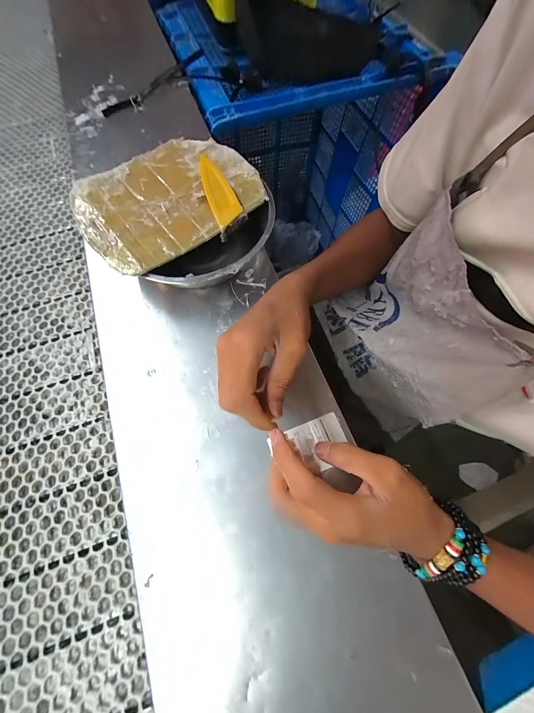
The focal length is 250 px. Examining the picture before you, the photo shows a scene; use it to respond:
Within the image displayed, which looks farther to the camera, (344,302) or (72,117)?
(72,117)

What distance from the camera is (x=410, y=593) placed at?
0.744 ft

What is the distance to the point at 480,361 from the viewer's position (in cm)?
19.0

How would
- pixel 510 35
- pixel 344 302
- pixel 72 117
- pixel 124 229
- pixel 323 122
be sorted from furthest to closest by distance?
pixel 323 122 → pixel 72 117 → pixel 344 302 → pixel 124 229 → pixel 510 35

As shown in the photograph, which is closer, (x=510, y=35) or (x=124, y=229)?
(x=510, y=35)

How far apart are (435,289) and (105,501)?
39.7 cm

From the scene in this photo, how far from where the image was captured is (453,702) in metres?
0.202

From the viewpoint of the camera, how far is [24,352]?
34.0cm

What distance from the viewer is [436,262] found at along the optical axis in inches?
8.49

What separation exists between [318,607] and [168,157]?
0.530 m

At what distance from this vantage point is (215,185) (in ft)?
1.005

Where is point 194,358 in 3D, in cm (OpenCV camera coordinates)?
(-8.8, 0.2, 30.6)

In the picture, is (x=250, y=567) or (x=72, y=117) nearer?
(x=250, y=567)

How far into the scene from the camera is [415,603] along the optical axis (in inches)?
8.85

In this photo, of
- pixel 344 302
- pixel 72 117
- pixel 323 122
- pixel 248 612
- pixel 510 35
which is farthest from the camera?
pixel 323 122

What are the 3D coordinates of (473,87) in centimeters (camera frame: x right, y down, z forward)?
(15.8, -20.6, 19.3)

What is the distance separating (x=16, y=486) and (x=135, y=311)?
0.776ft

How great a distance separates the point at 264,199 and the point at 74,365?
12.88 inches

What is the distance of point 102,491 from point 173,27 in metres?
0.908

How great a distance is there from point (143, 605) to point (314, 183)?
1473 millimetres

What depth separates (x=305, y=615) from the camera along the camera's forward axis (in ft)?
0.728

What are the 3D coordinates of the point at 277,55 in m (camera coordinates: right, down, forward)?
(0.025, -0.717, 0.601)

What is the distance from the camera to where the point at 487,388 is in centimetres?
18.3
